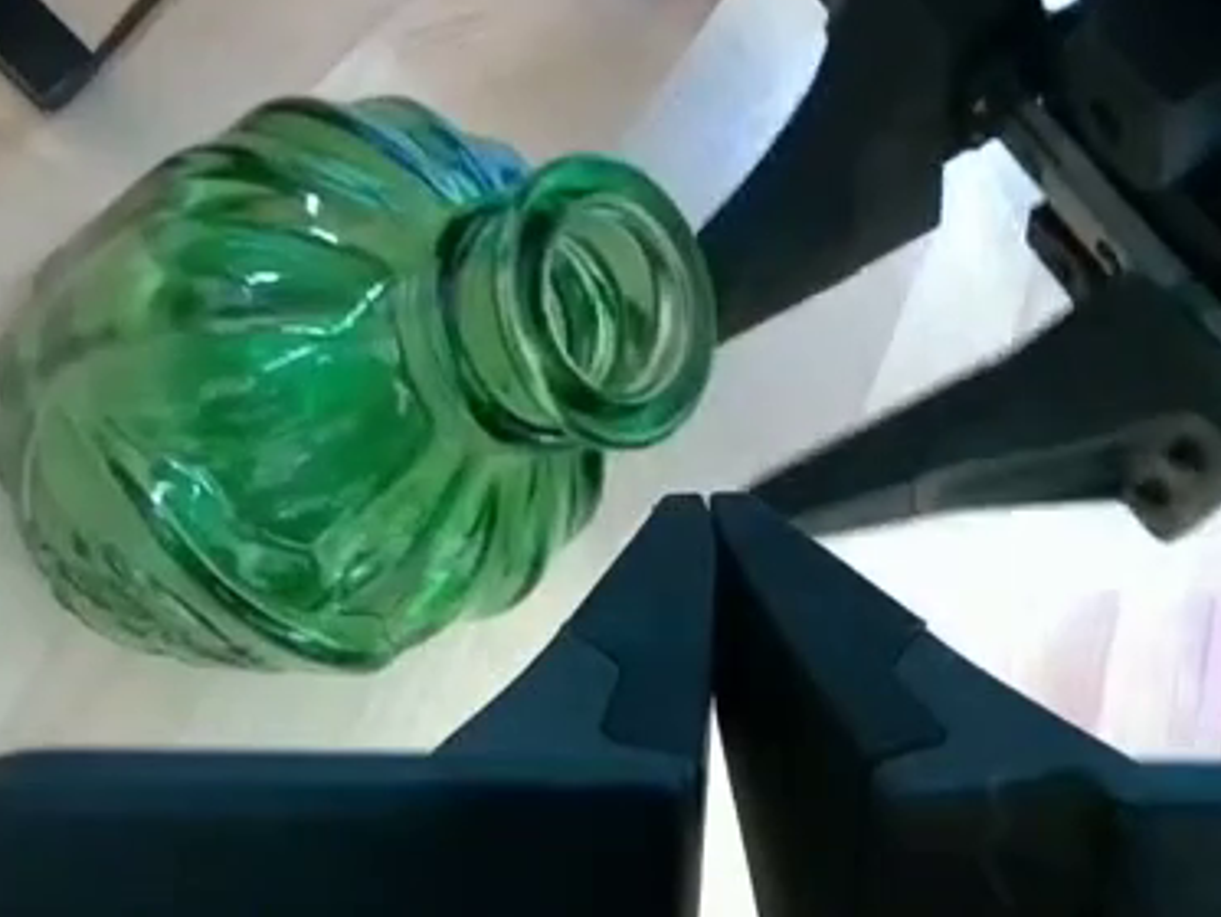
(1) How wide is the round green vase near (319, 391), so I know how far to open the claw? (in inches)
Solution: Roughly 3.2 in.
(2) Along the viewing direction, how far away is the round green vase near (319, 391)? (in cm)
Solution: Roughly 10.8 cm.
